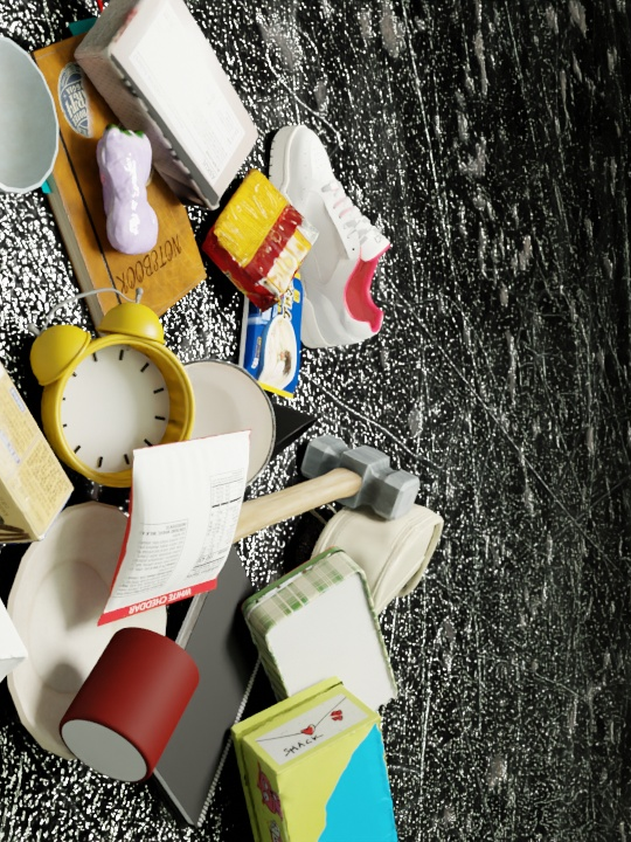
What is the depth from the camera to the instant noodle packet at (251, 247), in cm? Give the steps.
Opposite edges: (224, 206), (294, 276)
Actual size across the view: about 9.6 cm
Size in pixels = sqrt((294 - 224)^2 + (276 - 206)^2) = 99 px
Focal length: about 1070 px
Distance from the camera = focal length * actual size / size in pixels = 1070 * 9.6 / 99 = 103.8 cm
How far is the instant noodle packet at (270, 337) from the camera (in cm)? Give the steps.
Opposite edges: (296, 276), (286, 398)
Actual size across the view: about 12.3 cm
Size in pixels = sqrt((296 - 286)^2 + (398 - 276)^2) = 122 px
Distance from the camera = focal length * actual size / size in pixels = 1070 * 12.3 / 122 = 107.9 cm
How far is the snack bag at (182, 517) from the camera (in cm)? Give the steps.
Opposite edges: (249, 433), (98, 623)
Actual size across the view: about 18.6 cm
Size in pixels = sqrt((249 - 98)^2 + (623 - 433)^2) = 243 px
Distance from the camera = focal length * actual size / size in pixels = 1070 * 18.6 / 243 = 81.9 cm
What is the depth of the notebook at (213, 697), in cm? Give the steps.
Opposite edges: (235, 548), (190, 825)
Actual size across the view: about 24.7 cm
Size in pixels = sqrt((235 - 190)^2 + (825 - 548)^2) = 281 px
Distance from the camera = focal length * actual size / size in pixels = 1070 * 24.7 / 281 = 94.1 cm
